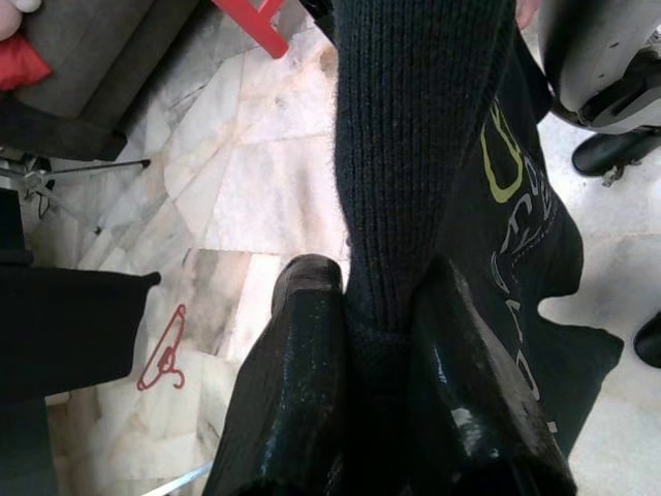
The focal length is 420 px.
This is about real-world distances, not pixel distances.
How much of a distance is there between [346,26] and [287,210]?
1015mm

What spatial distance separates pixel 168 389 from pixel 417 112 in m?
1.375

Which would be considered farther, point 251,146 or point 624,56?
point 251,146

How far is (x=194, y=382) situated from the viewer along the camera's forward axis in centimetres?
118.8

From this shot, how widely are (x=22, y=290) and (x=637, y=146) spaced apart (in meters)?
1.275

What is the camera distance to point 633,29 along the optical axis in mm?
264

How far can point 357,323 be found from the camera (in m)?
0.070

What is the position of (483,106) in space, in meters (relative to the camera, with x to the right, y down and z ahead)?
(0.023, -0.022, 0.064)

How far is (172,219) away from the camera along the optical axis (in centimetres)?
134.8

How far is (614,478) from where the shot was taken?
629 mm

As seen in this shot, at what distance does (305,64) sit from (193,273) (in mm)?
680

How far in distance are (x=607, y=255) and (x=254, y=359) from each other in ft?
2.514

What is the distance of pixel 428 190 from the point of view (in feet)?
0.204

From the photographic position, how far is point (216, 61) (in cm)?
132.7

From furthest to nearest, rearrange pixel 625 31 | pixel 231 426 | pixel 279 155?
pixel 279 155
pixel 625 31
pixel 231 426

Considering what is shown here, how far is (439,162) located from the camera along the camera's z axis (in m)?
0.062

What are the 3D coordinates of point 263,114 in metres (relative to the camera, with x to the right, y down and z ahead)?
(-0.197, -0.374, 1.166)

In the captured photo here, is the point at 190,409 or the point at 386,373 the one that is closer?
the point at 386,373

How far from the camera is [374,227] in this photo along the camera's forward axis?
0.063 metres

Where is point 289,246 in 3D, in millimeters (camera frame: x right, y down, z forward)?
(-111, -1, 1045)

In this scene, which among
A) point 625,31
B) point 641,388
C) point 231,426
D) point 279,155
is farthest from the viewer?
point 279,155

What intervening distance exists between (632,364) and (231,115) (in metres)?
1.139

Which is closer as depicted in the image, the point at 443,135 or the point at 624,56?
the point at 443,135
